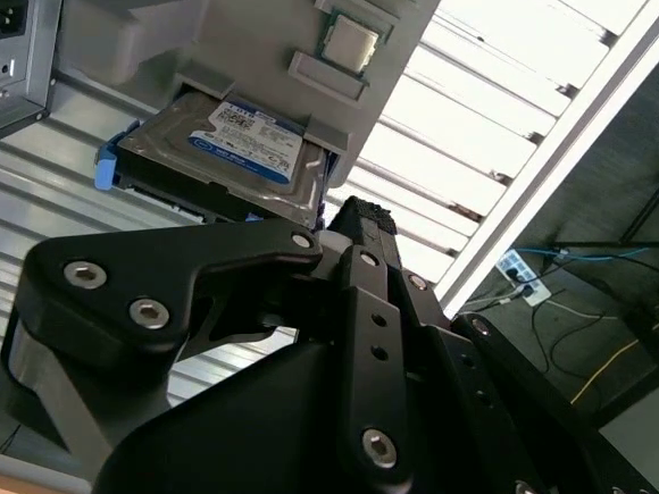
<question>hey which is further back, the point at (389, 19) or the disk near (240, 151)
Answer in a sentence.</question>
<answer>Between the point at (389, 19) and the disk near (240, 151), the greater distance from the camera belongs to the point at (389, 19).</answer>
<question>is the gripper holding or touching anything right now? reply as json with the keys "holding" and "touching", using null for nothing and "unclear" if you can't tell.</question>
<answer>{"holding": null, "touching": "unclear"}</answer>
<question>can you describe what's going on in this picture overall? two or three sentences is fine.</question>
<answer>a black robot gripper reaches over a work area with a ribbed, light metallic surface. beyond it there's a grey panel with a hard drive in a blue-tabbed caddy and a square metal-topped chip sitting in holders. off to the right, past the edge of the surface, a power strip and some loose cables lie on a dark floor.</answer>
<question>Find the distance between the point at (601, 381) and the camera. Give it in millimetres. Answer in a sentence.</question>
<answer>The z-distance from the camera to the point at (601, 381) is 1618 mm.</answer>
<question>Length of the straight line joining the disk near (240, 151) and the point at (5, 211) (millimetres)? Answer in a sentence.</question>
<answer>The Euclidean distance from the disk near (240, 151) to the point at (5, 211) measures 293 mm.</answer>
